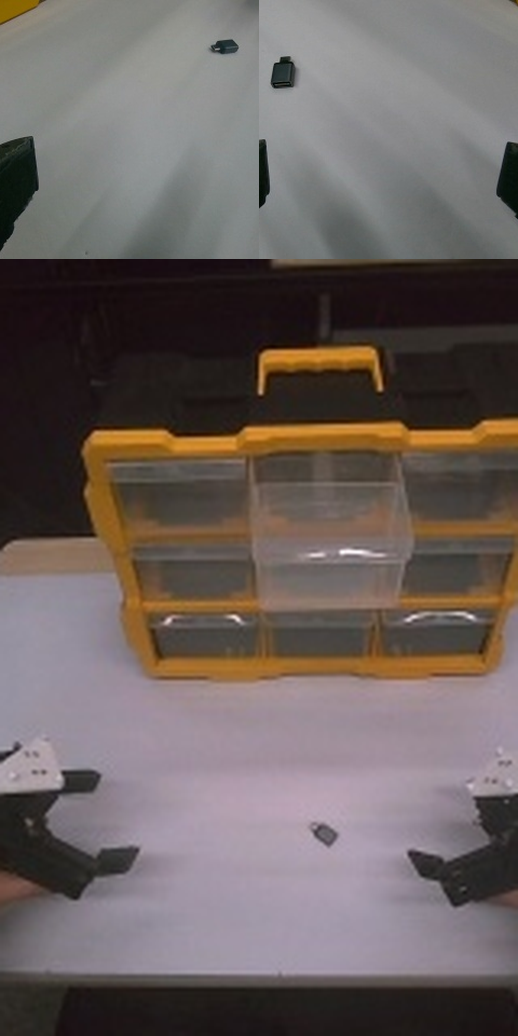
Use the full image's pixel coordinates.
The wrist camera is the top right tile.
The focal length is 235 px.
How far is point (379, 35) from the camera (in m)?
0.186
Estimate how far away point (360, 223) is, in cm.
11.9
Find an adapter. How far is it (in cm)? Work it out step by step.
Location: (282, 73)
Edges: (272, 72), (294, 72)
Size in pixels = 294 − 272 = 22 px
Physical size ≈ 1.5 cm
Depth = focal length × physical size ÷ size in pixels = 235 × 1.5 ÷ 22 = 16.0 cm
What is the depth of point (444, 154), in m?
0.135
